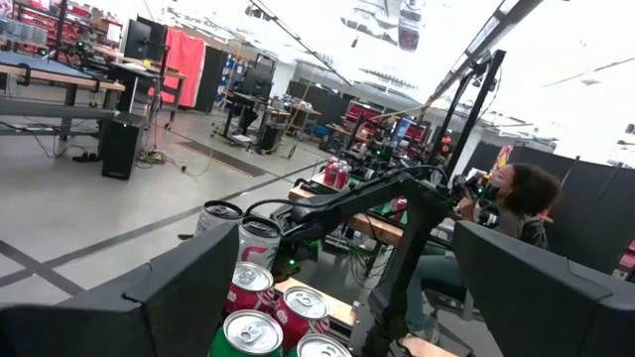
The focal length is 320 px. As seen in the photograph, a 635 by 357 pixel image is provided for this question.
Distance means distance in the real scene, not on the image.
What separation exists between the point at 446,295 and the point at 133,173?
10.563 ft

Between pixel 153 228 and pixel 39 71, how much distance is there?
5.086ft

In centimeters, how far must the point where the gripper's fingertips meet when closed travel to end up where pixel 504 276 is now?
4.7

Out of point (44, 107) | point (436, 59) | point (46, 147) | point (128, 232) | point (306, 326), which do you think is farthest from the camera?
point (436, 59)

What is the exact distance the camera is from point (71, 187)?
2.66 m

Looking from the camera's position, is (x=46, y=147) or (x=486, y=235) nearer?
(x=486, y=235)

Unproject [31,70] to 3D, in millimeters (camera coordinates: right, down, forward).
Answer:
(-2251, -861, 2484)

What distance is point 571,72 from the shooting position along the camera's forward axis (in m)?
4.35

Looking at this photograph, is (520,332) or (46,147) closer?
(520,332)

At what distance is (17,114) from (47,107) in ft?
0.77

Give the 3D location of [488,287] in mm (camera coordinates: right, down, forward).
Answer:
(47, 29, 88)

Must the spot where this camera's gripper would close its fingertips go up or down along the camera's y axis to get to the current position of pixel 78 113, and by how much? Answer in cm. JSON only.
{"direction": "up", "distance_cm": 67.4}

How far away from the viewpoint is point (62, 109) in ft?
9.69

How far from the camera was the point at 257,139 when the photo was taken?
573.0cm

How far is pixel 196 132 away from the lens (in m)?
5.70

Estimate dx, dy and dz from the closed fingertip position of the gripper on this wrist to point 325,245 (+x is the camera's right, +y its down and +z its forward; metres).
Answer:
(0.047, 0.549, 2.733)

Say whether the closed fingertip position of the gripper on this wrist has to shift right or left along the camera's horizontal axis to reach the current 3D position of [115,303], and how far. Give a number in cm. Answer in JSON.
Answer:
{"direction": "left", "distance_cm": 4.7}

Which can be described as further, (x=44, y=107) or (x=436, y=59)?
(x=436, y=59)

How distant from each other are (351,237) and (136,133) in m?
2.30

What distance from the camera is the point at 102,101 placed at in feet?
11.41

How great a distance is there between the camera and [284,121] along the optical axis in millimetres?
5738

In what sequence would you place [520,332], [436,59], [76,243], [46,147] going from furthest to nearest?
[436,59] → [46,147] → [76,243] → [520,332]

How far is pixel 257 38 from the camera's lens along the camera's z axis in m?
5.24

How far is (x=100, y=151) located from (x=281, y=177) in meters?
2.40

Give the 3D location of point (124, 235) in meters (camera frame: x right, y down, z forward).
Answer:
(-1.401, 0.391, 2.291)

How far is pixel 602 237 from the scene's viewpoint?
10.013ft

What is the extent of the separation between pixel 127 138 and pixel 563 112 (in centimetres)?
552.9
